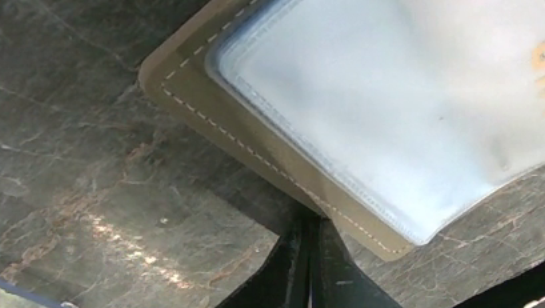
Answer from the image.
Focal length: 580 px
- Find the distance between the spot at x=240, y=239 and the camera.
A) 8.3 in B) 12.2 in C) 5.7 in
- C
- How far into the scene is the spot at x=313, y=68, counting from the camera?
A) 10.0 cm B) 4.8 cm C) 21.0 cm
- A
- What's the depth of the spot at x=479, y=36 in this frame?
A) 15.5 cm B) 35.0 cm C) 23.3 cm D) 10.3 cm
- D
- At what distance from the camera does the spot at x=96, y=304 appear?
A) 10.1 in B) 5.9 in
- B
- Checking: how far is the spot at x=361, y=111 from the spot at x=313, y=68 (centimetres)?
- 1.5 cm
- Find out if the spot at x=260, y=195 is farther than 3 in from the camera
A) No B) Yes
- B
